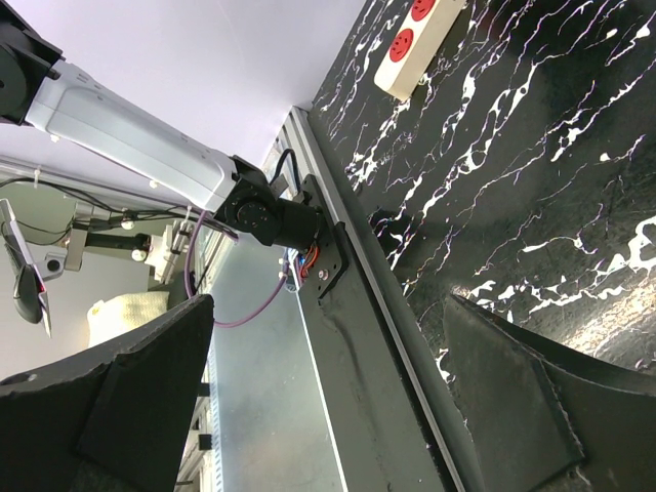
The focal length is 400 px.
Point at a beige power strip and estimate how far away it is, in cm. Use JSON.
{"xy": [426, 26], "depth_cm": 40.9}
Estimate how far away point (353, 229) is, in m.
0.50
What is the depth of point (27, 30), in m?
0.37
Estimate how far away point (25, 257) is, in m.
0.66
